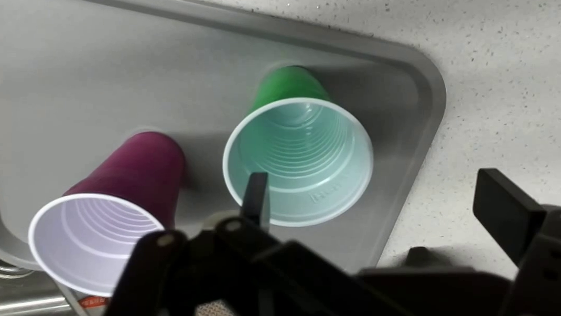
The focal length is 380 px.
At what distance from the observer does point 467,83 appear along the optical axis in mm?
335

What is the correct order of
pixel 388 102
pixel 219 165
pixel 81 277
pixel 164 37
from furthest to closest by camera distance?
pixel 219 165 → pixel 388 102 → pixel 164 37 → pixel 81 277

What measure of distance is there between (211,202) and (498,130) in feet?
0.96

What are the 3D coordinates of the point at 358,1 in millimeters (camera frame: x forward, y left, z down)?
(299, -62, -125)

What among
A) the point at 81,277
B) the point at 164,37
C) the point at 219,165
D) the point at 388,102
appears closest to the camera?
the point at 81,277

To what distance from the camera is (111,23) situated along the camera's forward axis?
0.31m

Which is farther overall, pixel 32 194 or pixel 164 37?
pixel 32 194

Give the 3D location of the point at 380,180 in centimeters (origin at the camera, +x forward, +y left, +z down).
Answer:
(38.5, -10.2, 2.3)

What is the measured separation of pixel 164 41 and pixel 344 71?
151 mm

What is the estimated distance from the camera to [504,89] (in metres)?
0.34

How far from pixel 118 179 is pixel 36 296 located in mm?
516

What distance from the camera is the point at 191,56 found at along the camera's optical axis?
0.32 metres

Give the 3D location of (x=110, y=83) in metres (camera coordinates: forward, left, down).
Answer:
(0.331, 0.144, -0.064)

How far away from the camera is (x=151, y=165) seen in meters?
0.30

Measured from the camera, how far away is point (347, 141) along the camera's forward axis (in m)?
0.27

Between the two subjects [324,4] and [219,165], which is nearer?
[324,4]

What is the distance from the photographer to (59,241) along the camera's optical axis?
0.940ft

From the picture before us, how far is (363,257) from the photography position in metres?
0.43

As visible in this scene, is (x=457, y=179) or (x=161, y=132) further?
(x=457, y=179)

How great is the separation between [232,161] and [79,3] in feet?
0.60

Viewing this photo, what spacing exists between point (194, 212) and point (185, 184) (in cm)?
3.6

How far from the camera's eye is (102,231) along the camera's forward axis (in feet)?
1.04

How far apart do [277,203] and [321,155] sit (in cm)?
5.5
